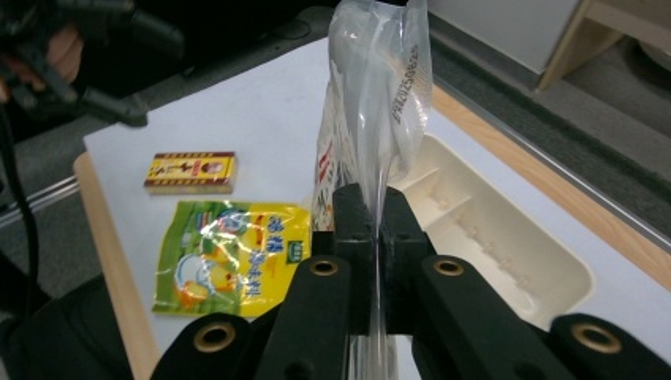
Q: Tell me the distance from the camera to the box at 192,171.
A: 47.9 centimetres
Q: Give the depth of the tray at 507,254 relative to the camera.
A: 38.3 centimetres
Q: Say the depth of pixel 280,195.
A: 47.7 centimetres
